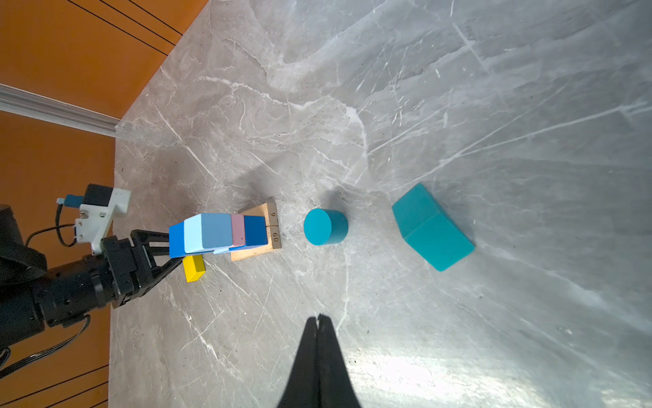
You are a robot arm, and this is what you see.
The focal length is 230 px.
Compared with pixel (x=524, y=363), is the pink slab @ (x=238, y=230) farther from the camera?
Yes.
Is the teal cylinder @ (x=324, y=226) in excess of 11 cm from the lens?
Yes.
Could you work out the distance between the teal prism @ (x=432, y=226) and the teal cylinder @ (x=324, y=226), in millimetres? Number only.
82
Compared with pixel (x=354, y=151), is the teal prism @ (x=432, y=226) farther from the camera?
No.
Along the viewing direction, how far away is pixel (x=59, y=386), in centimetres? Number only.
51.1
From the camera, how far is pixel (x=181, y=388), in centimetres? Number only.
35.7
